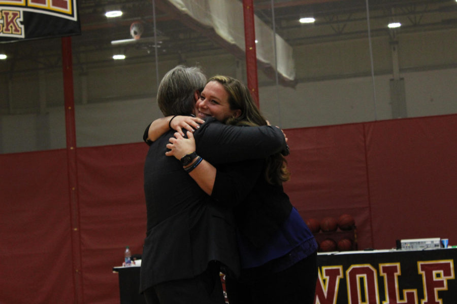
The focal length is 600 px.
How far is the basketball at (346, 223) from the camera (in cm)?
759.0
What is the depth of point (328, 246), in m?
7.387
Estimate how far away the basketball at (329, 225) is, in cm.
760.2
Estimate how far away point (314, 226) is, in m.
7.625
